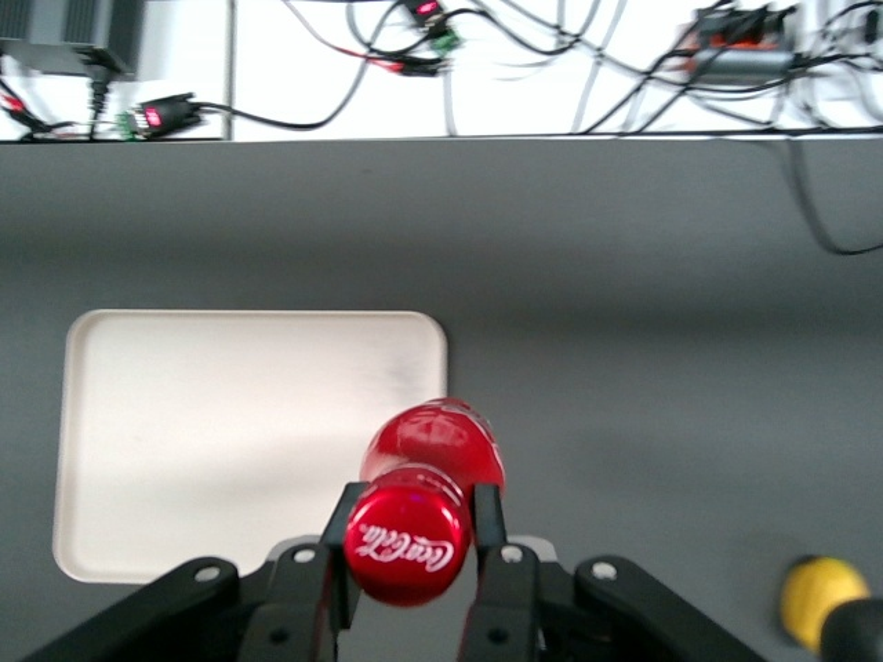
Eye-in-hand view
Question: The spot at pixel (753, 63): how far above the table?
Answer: Relative to the table, the height of the spot at pixel (753, 63) is 1.6 cm.

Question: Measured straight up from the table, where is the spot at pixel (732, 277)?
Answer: Measured up from the table, the spot at pixel (732, 277) is at 0.0 cm.

